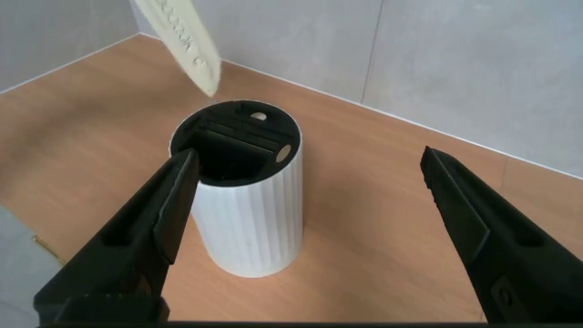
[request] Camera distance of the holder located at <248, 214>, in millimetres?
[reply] 311 mm
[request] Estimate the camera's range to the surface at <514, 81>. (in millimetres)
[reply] 511 mm
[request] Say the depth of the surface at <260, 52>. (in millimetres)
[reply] 772 mm
